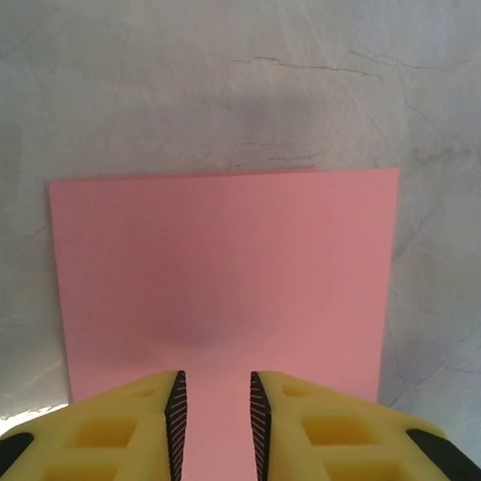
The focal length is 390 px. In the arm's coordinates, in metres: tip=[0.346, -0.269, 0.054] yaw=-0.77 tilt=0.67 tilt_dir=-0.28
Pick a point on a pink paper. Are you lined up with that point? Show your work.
Pink paper: pixel (218, 278)
Where the gripper would land if lowered straight down: (154, 343)
Offset right in the image ~ 0.024 m
Offset up in the image ~ 0.017 m
Image right, in the arm's axes = (cos(yaw), sin(yaw)) = (cos(-0.77), sin(-0.77)) = (0.718, -0.696)
Image up, in the arm's axes = (-sin(yaw), cos(yaw)) = (0.696, 0.718)
Move = offset right * image right + offset up * image up = 0.024 * (0.718, -0.696) + 0.017 * (0.696, 0.718) = (0.029, -0.004) m
New position = tip + move = (0.346, -0.269) + (0.029, -0.004) = (0.375, -0.273) m
Length of the move = sqrt(0.029**2 + (-0.004)**2) = 0.029 m
Lined up (within 0.02 m)? 0.029 >= 0.02, so no
